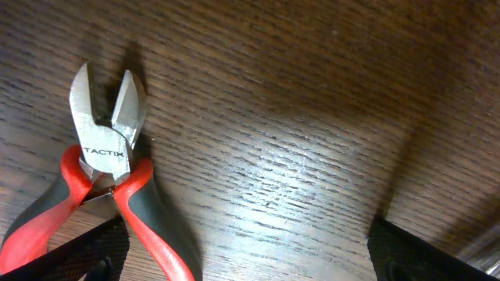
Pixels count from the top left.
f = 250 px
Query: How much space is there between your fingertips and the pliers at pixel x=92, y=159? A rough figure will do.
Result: approximately 0.06 metres
